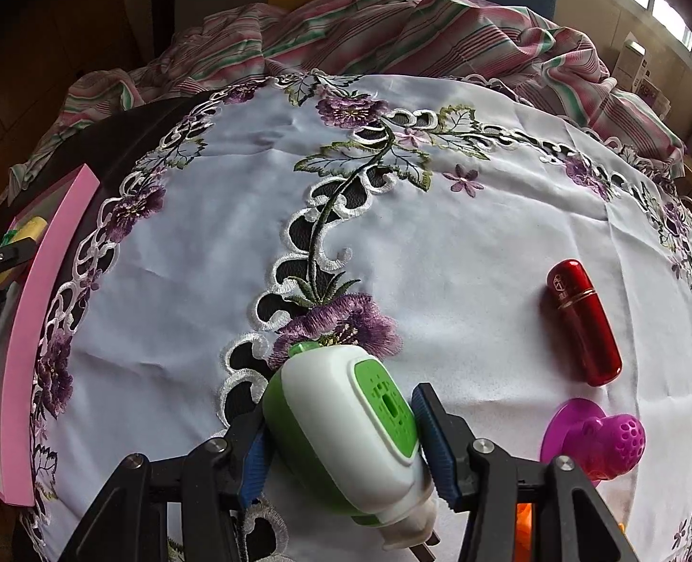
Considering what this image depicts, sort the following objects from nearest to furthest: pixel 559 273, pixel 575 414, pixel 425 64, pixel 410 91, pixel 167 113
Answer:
pixel 575 414, pixel 559 273, pixel 410 91, pixel 167 113, pixel 425 64

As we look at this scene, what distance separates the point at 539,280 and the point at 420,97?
0.678ft

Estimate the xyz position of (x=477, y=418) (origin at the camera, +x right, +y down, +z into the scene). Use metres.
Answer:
(0.060, 0.061, 0.112)

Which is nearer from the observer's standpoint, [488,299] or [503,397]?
[503,397]

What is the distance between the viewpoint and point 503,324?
0.134 meters

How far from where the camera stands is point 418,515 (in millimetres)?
71

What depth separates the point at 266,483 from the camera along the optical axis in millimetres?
99

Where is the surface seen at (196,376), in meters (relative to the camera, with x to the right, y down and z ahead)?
(-0.072, 0.044, 0.122)

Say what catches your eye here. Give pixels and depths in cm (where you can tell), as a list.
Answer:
- embroidered cloth (450, 245): 15.8 cm
- magenta toy (598, 440)
- red capsule case (581, 321): 11.7 cm

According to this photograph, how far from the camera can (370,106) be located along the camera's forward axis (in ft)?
0.762

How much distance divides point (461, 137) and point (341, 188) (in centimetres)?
12.2

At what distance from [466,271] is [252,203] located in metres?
0.134

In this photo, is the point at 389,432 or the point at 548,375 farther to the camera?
the point at 548,375

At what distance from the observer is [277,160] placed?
196 millimetres

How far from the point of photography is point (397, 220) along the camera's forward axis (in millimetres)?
167

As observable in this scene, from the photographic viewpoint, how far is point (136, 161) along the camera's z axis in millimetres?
218

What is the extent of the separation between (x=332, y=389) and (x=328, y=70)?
0.503 m

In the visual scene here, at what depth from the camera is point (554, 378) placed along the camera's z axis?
4.65 inches
